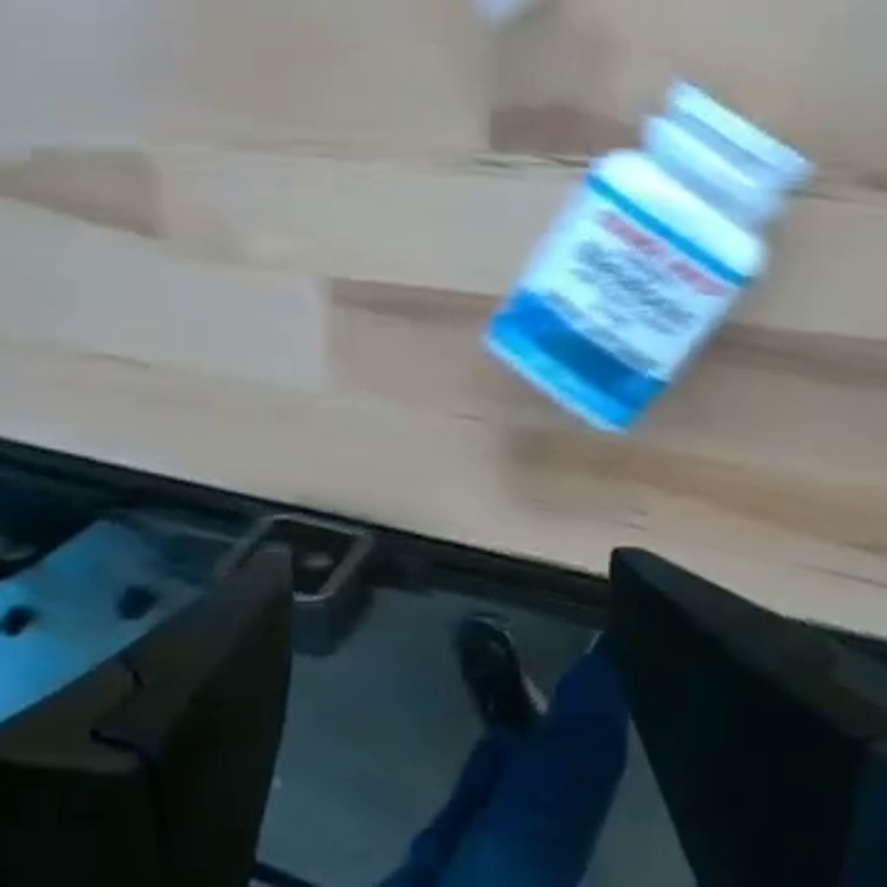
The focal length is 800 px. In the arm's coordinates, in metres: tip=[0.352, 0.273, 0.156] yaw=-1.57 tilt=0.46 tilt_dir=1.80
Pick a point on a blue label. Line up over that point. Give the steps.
Blue label: at (644, 259)
Going straight down, the gripper lands at: (631, 331)
Error right in the picture ~ 0.001 m
Error up in the picture ~ 0.018 m
Picture right, in the arm's axes = (cos(yaw), sin(yaw)) = (cos(-1.57), sin(-1.57)) = (0.001, -1.000)
Picture up, in the arm's axes = (-sin(yaw), cos(yaw)) = (1.000, 0.001)
Move = error right * picture right + error up * picture up = 0.001 * (0.001, -1.000) + 0.018 * (1.000, 0.001) = (0.018, -0.001) m
Target = tip + move = (0.352, 0.273) + (0.018, -0.001) = (0.370, 0.272) m
Distance to move = sqrt(0.018**2 + (-0.001)**2) = 0.018 m
Lined up before moving (within 0.02 m)? 0.018 < 0.02, so yes
